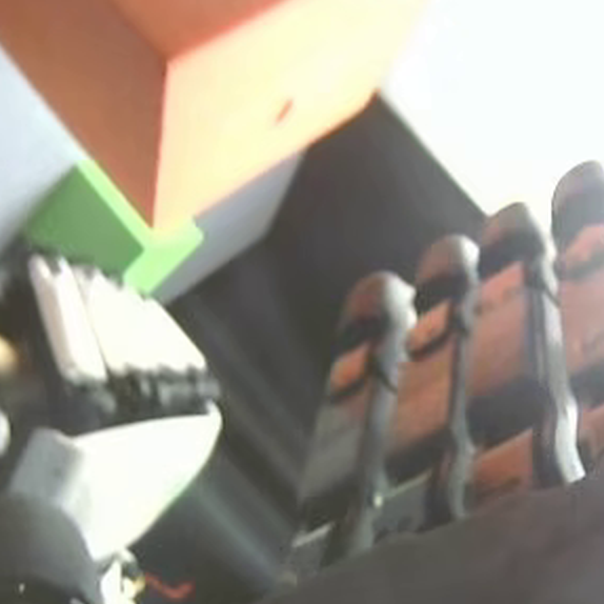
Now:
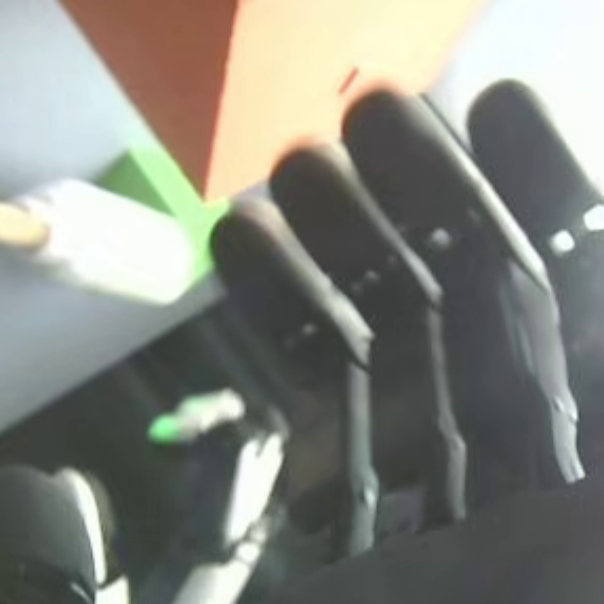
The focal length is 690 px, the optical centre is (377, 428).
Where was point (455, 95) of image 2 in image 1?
[404, 87]
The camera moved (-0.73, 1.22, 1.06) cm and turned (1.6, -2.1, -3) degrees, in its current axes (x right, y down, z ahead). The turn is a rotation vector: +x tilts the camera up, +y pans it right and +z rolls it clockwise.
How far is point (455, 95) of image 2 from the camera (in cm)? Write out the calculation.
Same point in image 1: (404, 87)
Lens distortion: small
Without the rotation = (404, 87) rotated by (-1.6, 2.1, 3) degrees = (446, 112)
Shift in y = 112 - 95 = 17 px
Pixels from centre = 112 - 428 = -316 px
Depth = (focal length * move down - pixels from centre * move ahead) / shift = (690 * 1.22 - (-316) * 1.06) / 17 = (841.8 - (-334.96)) / 17 = 1176.76 / 17 = 69.2 cm
